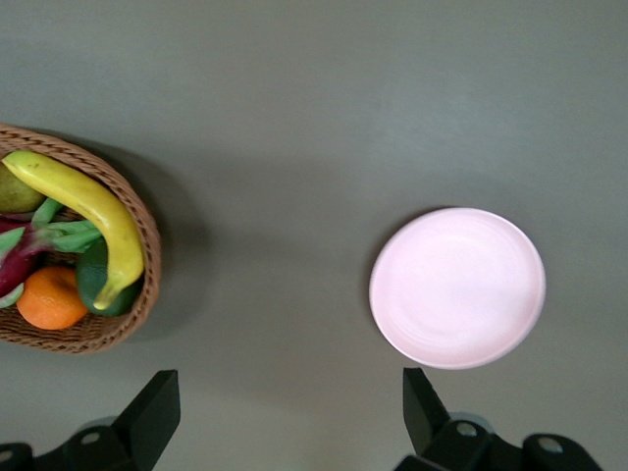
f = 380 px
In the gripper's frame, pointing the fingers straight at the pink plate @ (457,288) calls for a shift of 18 cm to the right and 4 cm down.
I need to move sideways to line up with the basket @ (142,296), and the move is 18 cm to the left.
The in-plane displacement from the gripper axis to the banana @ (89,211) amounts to 23 cm to the left and 6 cm up.
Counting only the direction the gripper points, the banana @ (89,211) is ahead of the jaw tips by 24 cm.
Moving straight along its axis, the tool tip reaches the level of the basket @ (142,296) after 25 cm.
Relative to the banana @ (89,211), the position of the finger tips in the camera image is lower.
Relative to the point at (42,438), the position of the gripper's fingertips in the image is higher.
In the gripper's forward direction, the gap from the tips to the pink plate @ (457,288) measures 29 cm.
